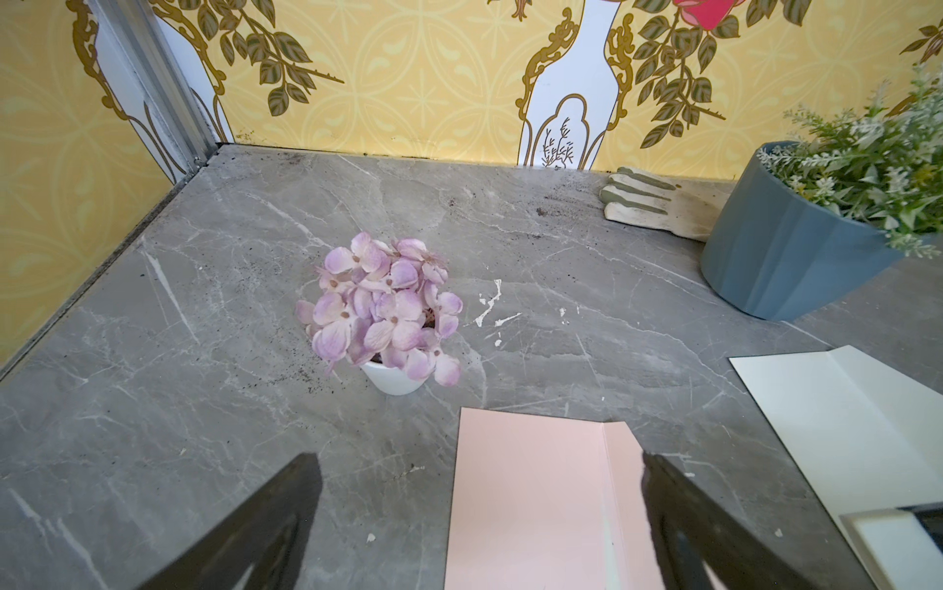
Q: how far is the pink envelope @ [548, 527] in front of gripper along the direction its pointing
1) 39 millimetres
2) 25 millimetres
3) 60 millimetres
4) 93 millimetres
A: 3
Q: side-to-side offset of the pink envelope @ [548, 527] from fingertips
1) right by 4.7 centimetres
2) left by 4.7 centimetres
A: 1
